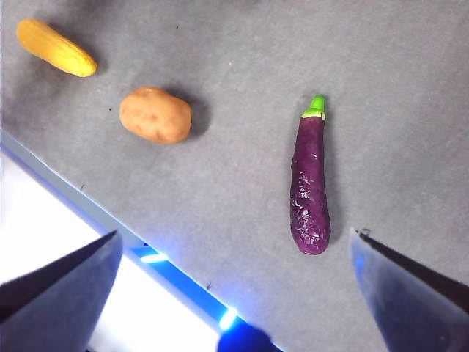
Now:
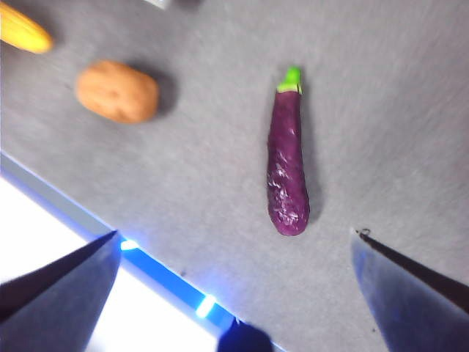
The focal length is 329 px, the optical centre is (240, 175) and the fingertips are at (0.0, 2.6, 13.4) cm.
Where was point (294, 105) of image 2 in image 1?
[318, 130]
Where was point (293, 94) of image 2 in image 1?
[317, 120]
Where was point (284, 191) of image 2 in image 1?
[306, 211]
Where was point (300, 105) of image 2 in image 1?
[324, 130]
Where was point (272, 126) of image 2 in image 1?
[296, 150]
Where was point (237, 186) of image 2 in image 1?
[262, 205]
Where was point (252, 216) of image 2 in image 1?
[275, 235]
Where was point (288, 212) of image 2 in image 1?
[309, 232]
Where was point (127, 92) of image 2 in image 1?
[165, 116]
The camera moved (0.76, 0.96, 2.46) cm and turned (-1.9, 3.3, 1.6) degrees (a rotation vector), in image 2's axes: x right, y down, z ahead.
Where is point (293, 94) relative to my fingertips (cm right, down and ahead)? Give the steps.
Match in image 1: (317, 120)
Lens distortion: small, but the parallax is too slight for a reliable depth
Depth by eye ≈ 32.5 cm
Right of the camera = (x − centre x) × depth / focal length = (293 − 240) × 32.5 / 329 = 5.2 cm
Down from the camera = (y − centre y) × depth / focal length = (94 − 175) × 32.5 / 329 = -8.0 cm
Offset = (right, down, depth) − fingertips = (5.2, -8.0, 32.5) − (0.0, 2.6, 13.4) = (5.2, -10.6, 19.1) cm
Between the fingers? no
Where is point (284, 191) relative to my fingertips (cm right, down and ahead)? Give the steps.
Match in image 1: (306, 211)
Lens distortion: small
Corrected for the turn = (306, 211) rotated by (1.9, -3.3, -1.6) degrees = (287, 198)
Disparity in y = 198 − 191 = 7 px, too small to triangulate
Depth by eye ≈ 31.7 cm
Right of the camera = (x − centre x) × depth / focal length = (284 − 240) × 31.7 / 329 = 4.2 cm
Down from the camera = (y − centre y) × depth / focal length = (191 − 175) × 31.7 / 329 = 1.5 cm
Offset = (right, down, depth) − fingertips = (4.2, 1.5, 31.7) − (0.0, 2.6, 13.4) = (4.2, -1.1, 18.3) cm
Between the fingers? no
